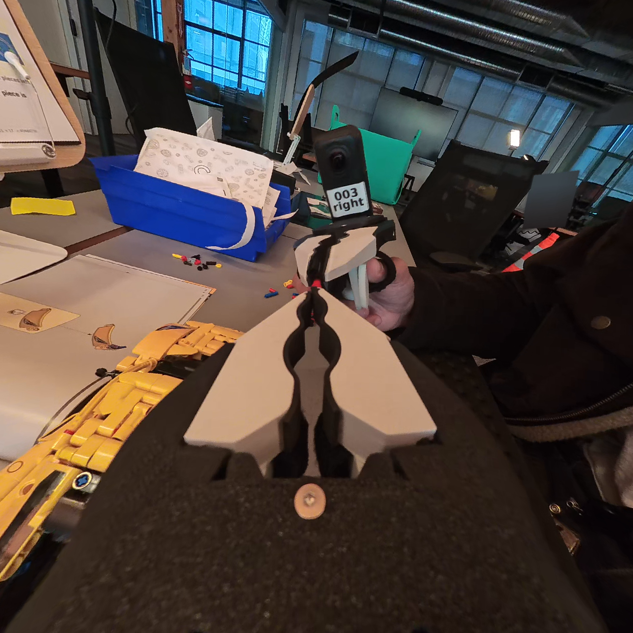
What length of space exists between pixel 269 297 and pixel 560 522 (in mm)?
413

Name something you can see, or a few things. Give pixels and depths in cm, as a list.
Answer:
- yellow paper scrap (43, 206): 45.9 cm
- blue plastic bin (185, 212): 44.3 cm
- flat grey table (89, 223): 45.9 cm

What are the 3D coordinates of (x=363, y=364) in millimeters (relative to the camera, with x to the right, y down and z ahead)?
(15, 16, 86)

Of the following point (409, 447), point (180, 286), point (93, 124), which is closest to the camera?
point (409, 447)

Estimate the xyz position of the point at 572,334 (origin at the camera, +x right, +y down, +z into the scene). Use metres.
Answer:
(0.287, 0.020, 0.299)

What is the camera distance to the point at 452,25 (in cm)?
397.3

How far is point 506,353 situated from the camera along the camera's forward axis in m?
0.380

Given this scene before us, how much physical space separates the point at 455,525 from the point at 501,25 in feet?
20.488

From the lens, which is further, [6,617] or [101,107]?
[101,107]

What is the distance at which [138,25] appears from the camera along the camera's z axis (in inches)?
162.58

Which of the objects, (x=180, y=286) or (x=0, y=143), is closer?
(x=0, y=143)

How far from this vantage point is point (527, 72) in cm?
481.6

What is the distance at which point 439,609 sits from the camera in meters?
0.038

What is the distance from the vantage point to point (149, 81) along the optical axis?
3.450 ft

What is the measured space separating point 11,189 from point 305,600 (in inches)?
115.41

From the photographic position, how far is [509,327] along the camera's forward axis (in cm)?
36.1

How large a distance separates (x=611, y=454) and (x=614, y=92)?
7764mm

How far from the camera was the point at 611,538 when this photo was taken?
9.20 inches
